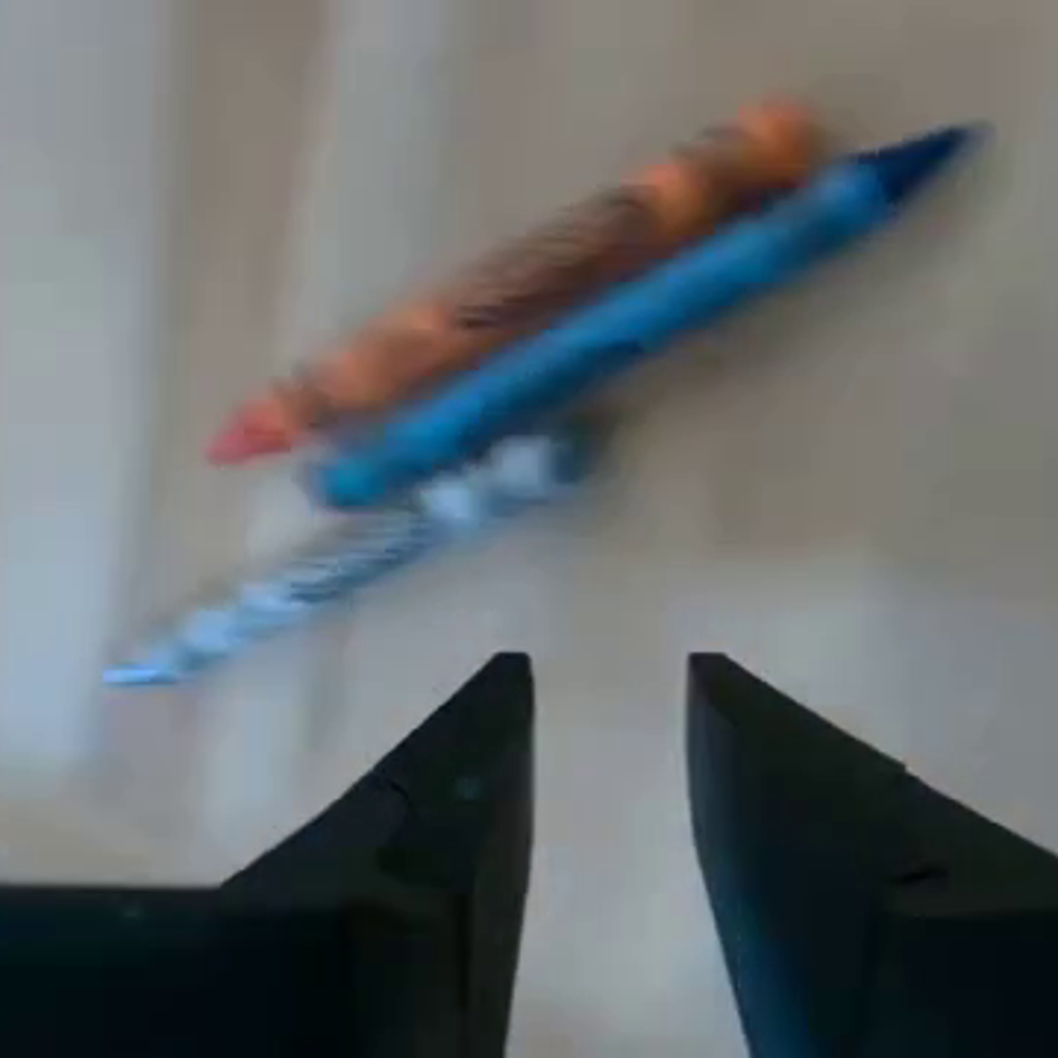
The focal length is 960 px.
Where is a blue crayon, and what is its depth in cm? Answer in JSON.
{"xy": [856, 192], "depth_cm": 10.5}
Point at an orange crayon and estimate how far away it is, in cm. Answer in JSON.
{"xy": [745, 163], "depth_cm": 10.9}
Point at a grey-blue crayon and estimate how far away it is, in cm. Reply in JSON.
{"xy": [536, 465], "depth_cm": 12.7}
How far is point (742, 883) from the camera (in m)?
0.083
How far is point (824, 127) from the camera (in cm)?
10.9
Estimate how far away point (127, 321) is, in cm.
14.2
